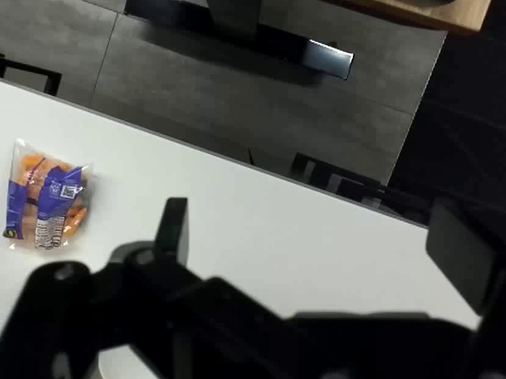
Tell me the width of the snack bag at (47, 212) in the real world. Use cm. 8.2
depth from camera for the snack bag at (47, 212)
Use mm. 457
